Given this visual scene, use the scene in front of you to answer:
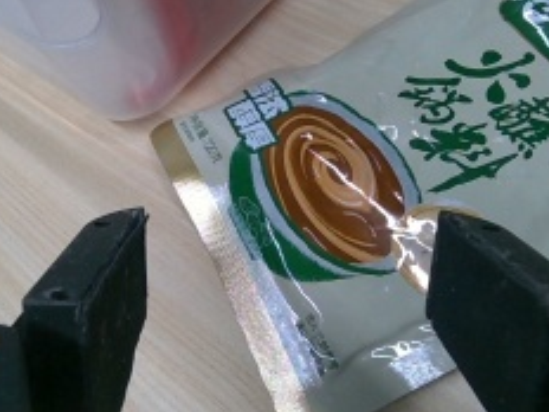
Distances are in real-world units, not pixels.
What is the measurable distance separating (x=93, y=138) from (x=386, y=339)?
13.6 cm

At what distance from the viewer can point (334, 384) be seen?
14.0 centimetres

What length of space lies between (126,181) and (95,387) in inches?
5.17

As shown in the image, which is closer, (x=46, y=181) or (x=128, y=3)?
(x=128, y=3)

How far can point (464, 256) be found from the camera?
0.294ft

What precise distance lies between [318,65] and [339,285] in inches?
3.39

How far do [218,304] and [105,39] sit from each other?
0.090m

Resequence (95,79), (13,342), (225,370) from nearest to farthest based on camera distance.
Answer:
(13,342) < (225,370) < (95,79)

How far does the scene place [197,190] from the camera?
0.577 feet

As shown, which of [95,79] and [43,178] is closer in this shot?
[95,79]

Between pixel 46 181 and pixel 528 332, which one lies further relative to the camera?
pixel 46 181

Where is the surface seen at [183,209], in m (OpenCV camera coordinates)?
(-0.032, 0.001, 0.180)

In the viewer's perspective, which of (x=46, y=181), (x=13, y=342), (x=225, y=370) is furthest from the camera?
(x=46, y=181)

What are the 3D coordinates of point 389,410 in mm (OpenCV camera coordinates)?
(30, 54, 139)

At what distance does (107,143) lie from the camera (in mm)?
201

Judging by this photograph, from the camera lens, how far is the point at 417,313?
14.5cm

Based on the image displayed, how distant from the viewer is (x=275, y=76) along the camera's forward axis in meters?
0.189

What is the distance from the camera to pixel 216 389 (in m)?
0.148

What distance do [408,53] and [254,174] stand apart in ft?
0.238

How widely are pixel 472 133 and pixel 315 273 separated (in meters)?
0.068

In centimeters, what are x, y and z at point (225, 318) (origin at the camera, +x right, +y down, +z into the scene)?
(-1.5, 3.5, 15.8)

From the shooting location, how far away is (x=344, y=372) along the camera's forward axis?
0.141 meters

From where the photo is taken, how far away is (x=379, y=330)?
0.144 meters
